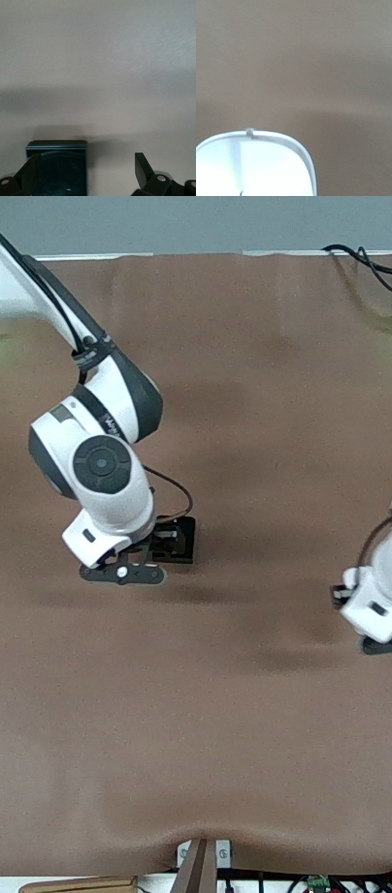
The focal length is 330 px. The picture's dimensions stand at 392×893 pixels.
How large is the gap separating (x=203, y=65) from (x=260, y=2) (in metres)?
0.058

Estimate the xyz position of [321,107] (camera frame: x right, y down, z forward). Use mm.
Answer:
(19, 7, 232)

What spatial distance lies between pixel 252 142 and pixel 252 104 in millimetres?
110

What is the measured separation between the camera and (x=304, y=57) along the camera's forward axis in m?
0.226

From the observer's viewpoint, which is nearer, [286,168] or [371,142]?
[286,168]

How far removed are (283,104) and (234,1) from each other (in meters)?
0.077

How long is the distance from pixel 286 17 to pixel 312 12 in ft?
0.057

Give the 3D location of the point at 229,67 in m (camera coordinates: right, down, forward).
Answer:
(-0.045, -0.021, 0.225)

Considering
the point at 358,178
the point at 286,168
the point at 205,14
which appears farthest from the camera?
the point at 358,178

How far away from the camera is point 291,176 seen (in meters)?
0.122

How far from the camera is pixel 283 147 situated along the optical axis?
12.2cm

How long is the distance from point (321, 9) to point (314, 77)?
0.045 meters

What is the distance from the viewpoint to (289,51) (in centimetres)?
22.5

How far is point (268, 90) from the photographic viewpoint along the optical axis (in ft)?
0.749

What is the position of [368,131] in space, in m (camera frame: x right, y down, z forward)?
(0.053, 0.024, 0.236)

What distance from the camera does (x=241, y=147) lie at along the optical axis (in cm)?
12.1

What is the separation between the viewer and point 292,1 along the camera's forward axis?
220 mm

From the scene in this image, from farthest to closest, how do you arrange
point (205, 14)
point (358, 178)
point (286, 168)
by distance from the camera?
point (358, 178) > point (205, 14) > point (286, 168)

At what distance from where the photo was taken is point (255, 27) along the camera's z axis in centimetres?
22.1

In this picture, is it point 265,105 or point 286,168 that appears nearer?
point 286,168

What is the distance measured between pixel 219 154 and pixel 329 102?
12.4cm

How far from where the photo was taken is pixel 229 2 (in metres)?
0.218
